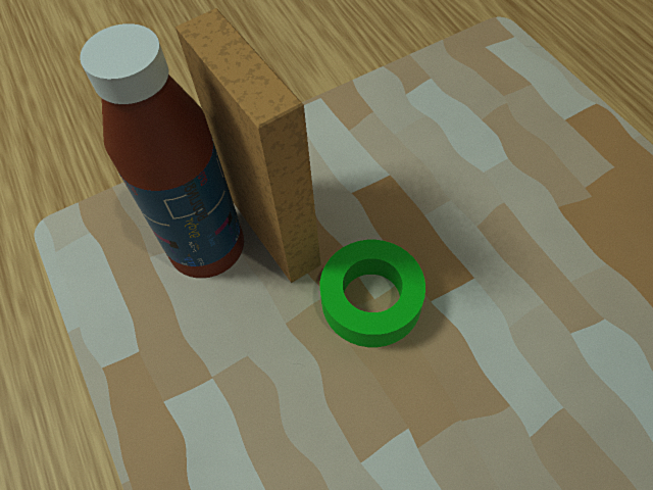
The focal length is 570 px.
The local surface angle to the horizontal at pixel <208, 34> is 0°.
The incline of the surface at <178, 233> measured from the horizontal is 90°.
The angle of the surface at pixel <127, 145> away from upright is 19°.
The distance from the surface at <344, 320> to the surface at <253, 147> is 11 centimeters.
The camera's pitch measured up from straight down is 30°.
